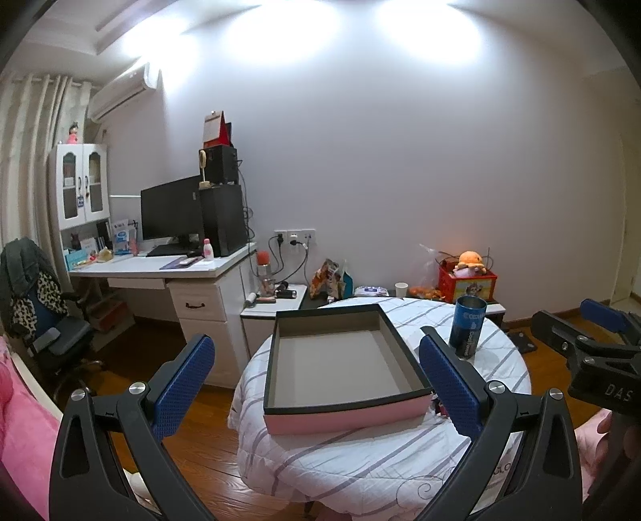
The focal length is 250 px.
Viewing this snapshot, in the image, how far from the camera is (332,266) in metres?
1.347

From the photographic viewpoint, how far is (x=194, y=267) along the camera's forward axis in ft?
3.320

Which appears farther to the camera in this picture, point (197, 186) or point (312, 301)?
point (312, 301)

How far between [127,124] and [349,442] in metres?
2.301

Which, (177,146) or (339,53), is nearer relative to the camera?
(339,53)

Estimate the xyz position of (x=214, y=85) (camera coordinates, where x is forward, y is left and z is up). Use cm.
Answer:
(119.2, 63.9, 114.1)

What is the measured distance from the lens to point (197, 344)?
0.313 feet

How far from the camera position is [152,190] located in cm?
127.9

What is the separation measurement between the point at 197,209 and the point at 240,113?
0.653m

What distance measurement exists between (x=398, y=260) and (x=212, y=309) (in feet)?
3.338

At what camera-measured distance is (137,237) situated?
5.013ft

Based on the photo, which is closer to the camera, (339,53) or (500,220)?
(339,53)

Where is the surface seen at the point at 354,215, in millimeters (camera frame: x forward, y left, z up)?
(1327, -224, 261)

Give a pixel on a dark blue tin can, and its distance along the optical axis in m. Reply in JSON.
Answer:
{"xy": [468, 328], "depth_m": 0.367}

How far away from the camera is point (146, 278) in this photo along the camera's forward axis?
101.4cm

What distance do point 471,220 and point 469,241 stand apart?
0.126m

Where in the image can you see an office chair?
(44, 321)

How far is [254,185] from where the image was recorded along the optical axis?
1.349 m

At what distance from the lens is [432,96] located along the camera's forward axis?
3.493 ft
